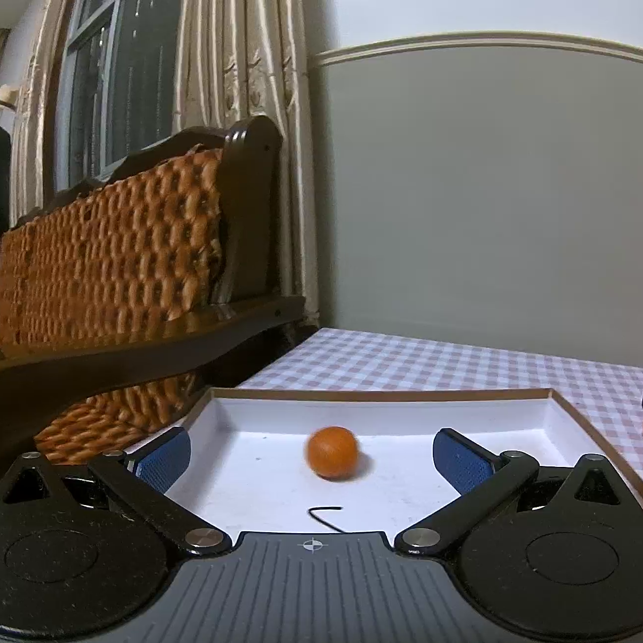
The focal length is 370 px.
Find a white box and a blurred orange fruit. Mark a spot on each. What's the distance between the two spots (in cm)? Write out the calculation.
White box: pixel (561, 421), depth ≈ 27.5 cm
Blurred orange fruit: pixel (332, 453), depth ≈ 25.8 cm
Difference across the image ≈ 21.2 cm
Depth difference = 27.5 - 25.8 = 1.7 cm
Straight-line distance = √(difference across the image² + depth difference²) = √(21.2² + 1.7²) = 21.3 cm
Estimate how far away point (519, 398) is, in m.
0.302
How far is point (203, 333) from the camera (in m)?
0.449
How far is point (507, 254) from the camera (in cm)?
53.2
